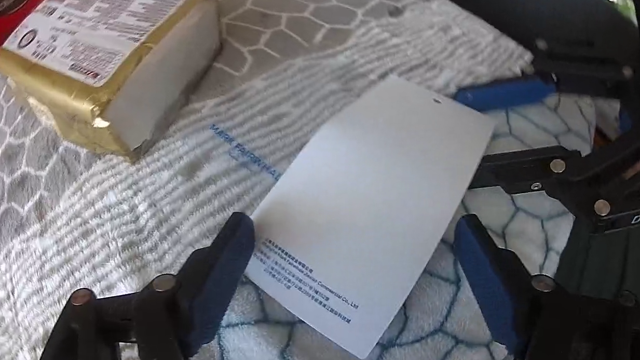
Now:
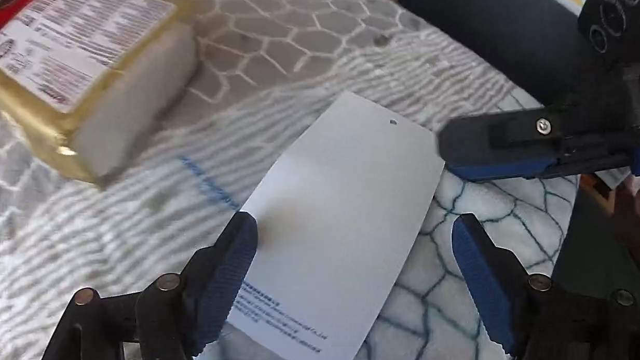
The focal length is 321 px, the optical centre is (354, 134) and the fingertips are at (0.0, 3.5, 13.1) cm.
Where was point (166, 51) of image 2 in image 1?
[193, 27]
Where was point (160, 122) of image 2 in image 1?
[188, 96]
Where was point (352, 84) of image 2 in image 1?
[372, 52]
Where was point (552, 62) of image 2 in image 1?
[563, 29]
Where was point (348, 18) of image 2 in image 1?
out of view
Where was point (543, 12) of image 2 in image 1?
out of view
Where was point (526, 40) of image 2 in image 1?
[536, 9]
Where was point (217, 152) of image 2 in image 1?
[247, 120]
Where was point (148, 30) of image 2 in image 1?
[175, 7]
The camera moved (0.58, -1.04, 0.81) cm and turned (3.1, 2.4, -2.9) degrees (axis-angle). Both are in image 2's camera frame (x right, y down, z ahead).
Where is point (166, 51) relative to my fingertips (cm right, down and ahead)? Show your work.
Same point in image 1: (193, 27)
Lens distortion: too large to triangulate
Depth by eye ≈ 12.8 cm
Right of the camera ≈ -8.8 cm
Down from the camera ≈ -3.9 cm
From the fingertips = (right, down, depth) - fingertips = (-8.8, -3.9, 12.8) - (0.0, 3.5, 13.1) = (-8.8, -7.4, -0.3) cm
If I closed now, would that point be between the fingertips? no
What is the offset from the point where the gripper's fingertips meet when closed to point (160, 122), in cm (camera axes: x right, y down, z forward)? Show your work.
Same point in image 1: (188, 96)
Lens distortion: too large to triangulate
Depth by eye ≈ 14.4 cm
Right of the camera ≈ -10.0 cm
Down from the camera ≈ -0.6 cm
From the fingertips = (right, down, depth) - fingertips = (-10.0, -0.6, 14.4) - (0.0, 3.5, 13.1) = (-10.0, -4.1, 1.3) cm
If I closed now, would that point be between the fingertips? no
